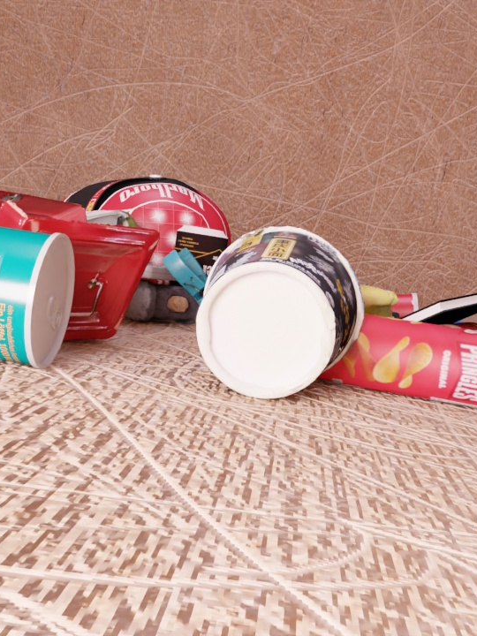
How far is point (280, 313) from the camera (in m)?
0.590
